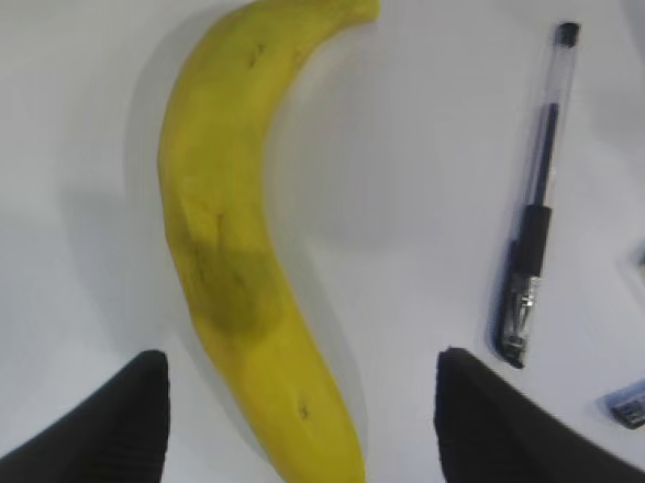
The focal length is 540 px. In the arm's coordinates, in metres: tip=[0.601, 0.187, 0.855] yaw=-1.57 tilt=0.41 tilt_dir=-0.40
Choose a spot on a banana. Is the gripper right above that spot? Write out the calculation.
Banana: at (235, 77)
Where the gripper would land: (273, 342)
Gap right in the picture ≈ -0.012 m
Gap up in the picture ≈ 0.087 m
Picture right, in the arm's axes = (cos(yaw), sin(yaw)) = (cos(-1.57), sin(-1.57)) = (0.001, -1.000)
Picture up, in the arm's axes = (-sin(yaw), cos(yaw)) = (1.000, 0.001)
Move = gap right × picture right + gap up × picture up = -0.012 × (0.001, -1.000) + 0.087 × (1.000, 0.001) = (0.087, 0.012) m
Target = tip + move = (0.601, 0.187) + (0.087, 0.012) = (0.688, 0.199) m
Length of the move = √(0.087² + 0.012²) = 0.088 m
Lined up (within 0.02 m)? 0.088 ≥ 0.02, so no
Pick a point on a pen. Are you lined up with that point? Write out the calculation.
Pen: at (524, 271)
Where the gripper would land: (273, 342)
Gap right in the picture ≈ 0.108 m
Gap up in the picture ≈ 0.021 m
Picture right, in the arm's axes = (cos(yaw), sin(yaw)) = (cos(-1.57), sin(-1.57)) = (0.001, -1.000)
Picture up, in the arm's axes = (-sin(yaw), cos(yaw)) = (1.000, 0.001)
Move = gap right × picture right + gap up × picture up = 0.108 × (0.001, -1.000) + 0.021 × (1.000, 0.001) = (0.021, -0.108) m
Target = tip + move = (0.601, 0.187) + (0.021, -0.108) = (0.622, 0.079) m
Length of the move = √(0.021² + (-0.108)²) = 0.110 m
Lined up (within 0.02 m)? 0.110 ≥ 0.02, so no
